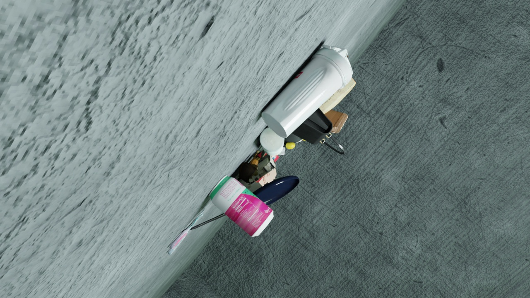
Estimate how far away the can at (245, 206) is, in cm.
99.9
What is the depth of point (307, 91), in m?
0.740
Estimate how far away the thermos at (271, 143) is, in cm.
110.8
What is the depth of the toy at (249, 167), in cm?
114.1
